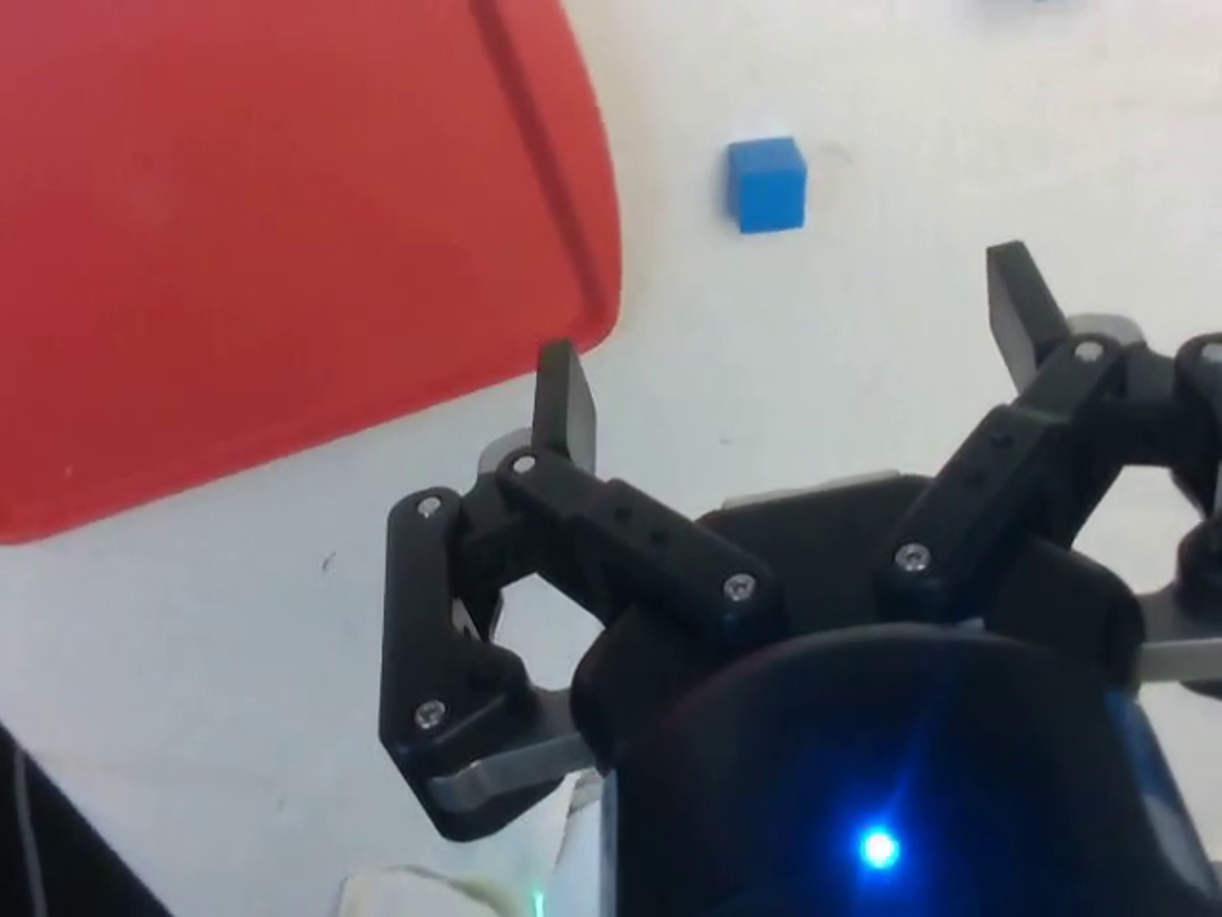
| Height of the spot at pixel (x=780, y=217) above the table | 2.7 centimeters |
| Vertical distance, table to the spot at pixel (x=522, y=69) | 2.2 centimeters |
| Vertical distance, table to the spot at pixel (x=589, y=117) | 2.9 centimeters |
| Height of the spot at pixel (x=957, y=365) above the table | 0.0 centimeters |
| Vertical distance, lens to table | 48.5 centimeters |
